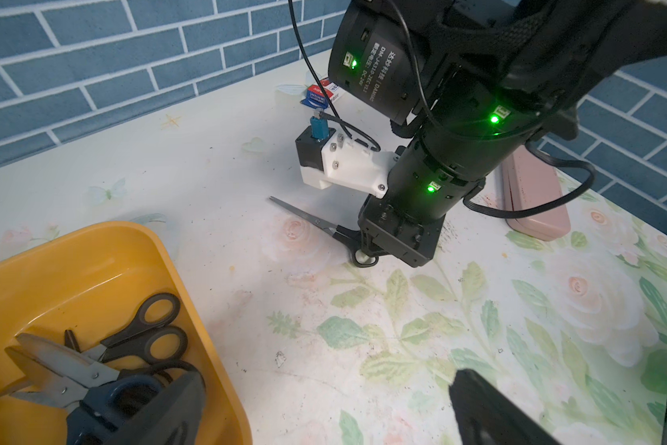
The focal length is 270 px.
Question: Tell me the sideways distance I'd have to cover to line up with the pink case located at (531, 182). Round it. Say it as you would aloud.
Answer: right twenty-nine centimetres

Question: Would moving the gripper 17 centimetres in its pointing direction leave it still before the pink case? Yes or no?
Answer: yes

